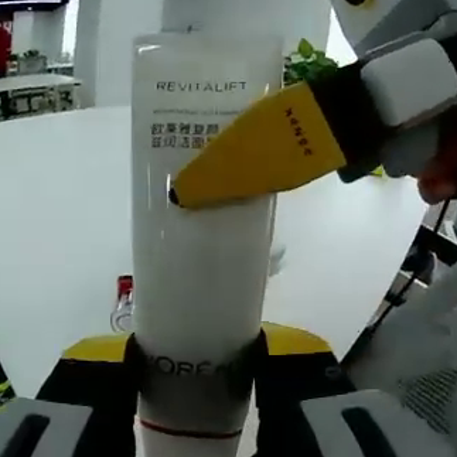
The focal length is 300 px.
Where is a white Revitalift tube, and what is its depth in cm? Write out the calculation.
Pixel: (201, 262)
Edge pixels: (133, 254), (268, 259)
Span in pixels = sqrt((268 - 133)^2 + (259 - 254)^2) = 135 px
Physical span: about 4.0 cm
Depth = focal length * physical span / span in pixels = 300 * 4.0 / 135 = 8.9 cm
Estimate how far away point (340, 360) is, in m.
0.238
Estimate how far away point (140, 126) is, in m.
0.079
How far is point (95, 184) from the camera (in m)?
0.539
